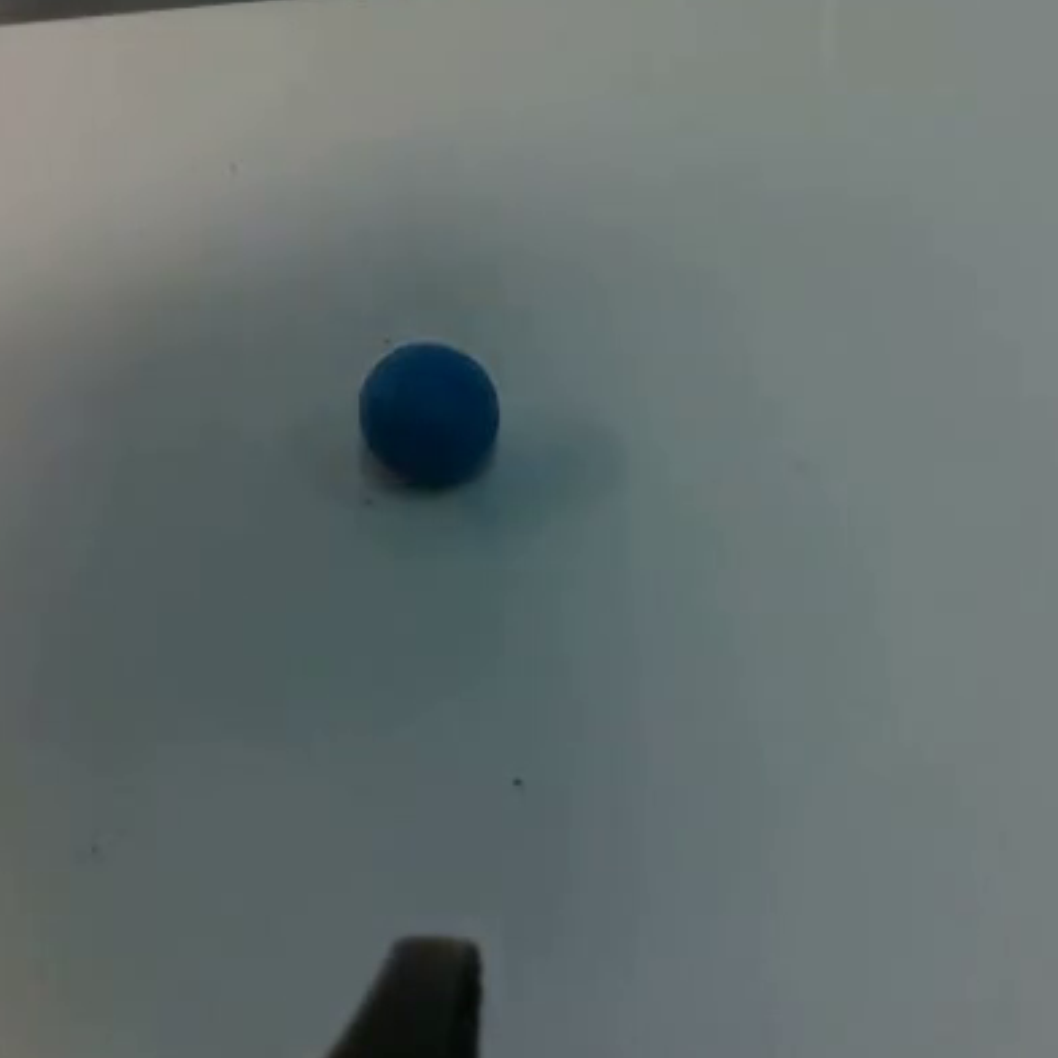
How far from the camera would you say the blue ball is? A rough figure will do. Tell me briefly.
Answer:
The range from the camera to the blue ball is 50 centimetres.
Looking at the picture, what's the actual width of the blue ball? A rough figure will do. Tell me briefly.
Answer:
The blue ball measures 4 centimetres across.
